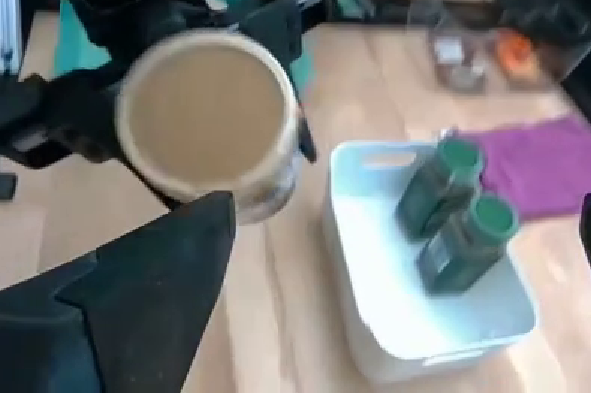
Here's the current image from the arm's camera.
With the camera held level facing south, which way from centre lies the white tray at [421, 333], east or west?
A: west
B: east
A

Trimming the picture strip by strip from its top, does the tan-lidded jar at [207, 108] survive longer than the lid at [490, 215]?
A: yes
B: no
B

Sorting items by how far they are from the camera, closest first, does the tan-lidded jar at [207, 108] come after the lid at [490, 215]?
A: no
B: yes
A

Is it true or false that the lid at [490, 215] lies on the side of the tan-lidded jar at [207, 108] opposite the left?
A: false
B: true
B

